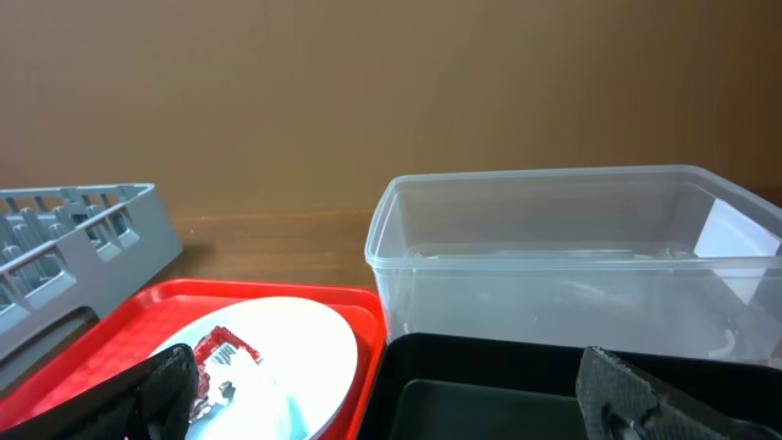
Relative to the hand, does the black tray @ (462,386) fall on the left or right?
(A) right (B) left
A
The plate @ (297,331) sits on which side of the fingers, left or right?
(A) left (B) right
A
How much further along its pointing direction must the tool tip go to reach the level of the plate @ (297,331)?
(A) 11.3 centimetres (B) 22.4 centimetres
B
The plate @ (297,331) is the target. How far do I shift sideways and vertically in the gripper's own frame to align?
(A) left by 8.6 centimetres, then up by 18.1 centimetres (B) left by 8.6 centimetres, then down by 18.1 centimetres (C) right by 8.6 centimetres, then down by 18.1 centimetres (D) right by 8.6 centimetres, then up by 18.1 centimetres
B
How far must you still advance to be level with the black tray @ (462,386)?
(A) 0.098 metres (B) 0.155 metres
B
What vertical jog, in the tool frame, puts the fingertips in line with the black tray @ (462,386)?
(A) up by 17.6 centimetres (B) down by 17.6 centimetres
B
